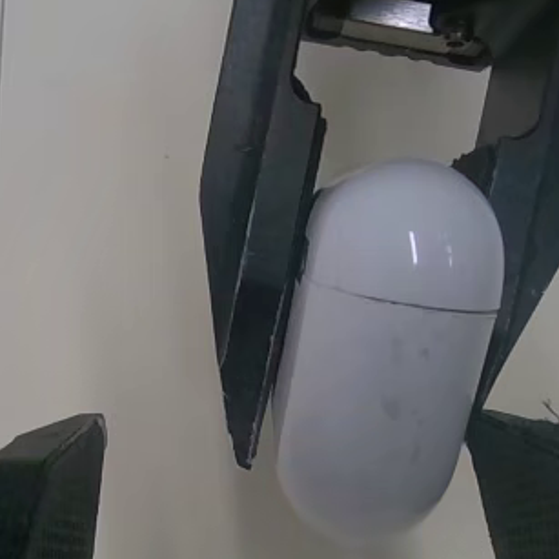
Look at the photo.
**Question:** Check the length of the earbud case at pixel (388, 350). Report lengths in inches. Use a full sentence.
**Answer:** In the real world, the longest dimension of the earbud case at pixel (388, 350) is about 1.9in.

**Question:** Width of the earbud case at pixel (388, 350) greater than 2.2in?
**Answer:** No.

